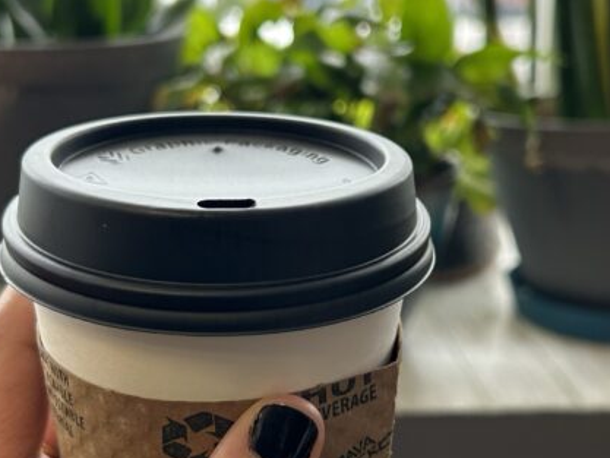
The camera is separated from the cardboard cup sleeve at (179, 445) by 30.2 cm.
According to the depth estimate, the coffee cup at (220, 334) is 28.6 cm from the camera.
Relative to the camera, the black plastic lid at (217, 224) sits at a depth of 28.2 cm.
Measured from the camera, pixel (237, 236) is 28.3 cm away.
